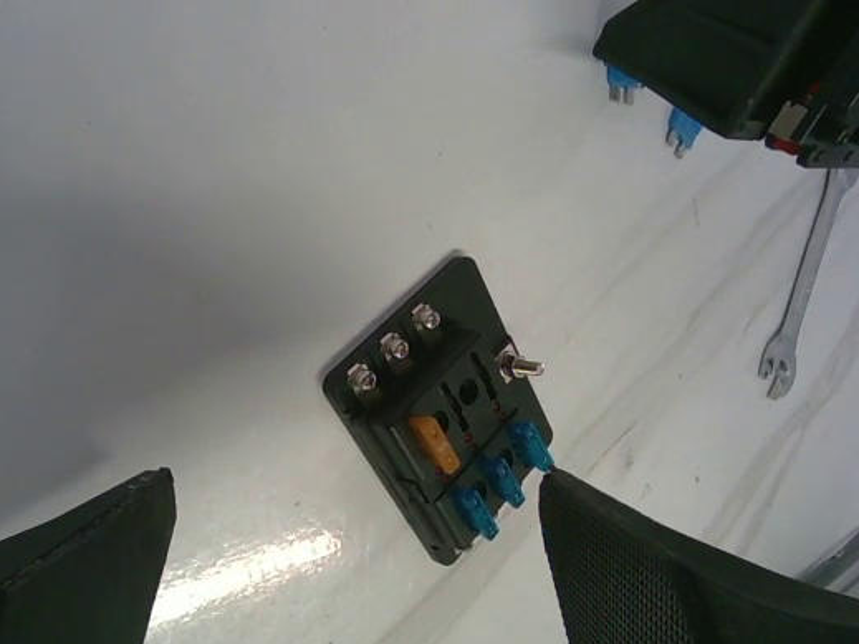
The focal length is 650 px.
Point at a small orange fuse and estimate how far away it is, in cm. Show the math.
Position in the image: (431, 437)
Edge pixels: (419, 416), (451, 472)
Apparent size = sqrt((451 - 419)^2 + (472 - 416)^2) = 64 px
Actual size ≈ 2.0 cm
Distance from the camera = focal length * actual size / apparent size = 650 * 2.0 / 64 = 20.3 cm
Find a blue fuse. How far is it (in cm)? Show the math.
Position in the image: (472, 505)
Edge pixels: (459, 487), (491, 539)
Apparent size = sqrt((491 - 459)^2 + (539 - 487)^2) = 61 px
Actual size ≈ 2.0 cm
Distance from the camera = focal length * actual size / apparent size = 650 * 2.0 / 61 = 21.3 cm
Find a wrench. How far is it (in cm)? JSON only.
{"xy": [780, 351], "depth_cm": 36.5}
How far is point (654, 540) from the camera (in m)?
0.099
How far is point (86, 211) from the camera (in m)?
0.151
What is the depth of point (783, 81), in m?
0.186
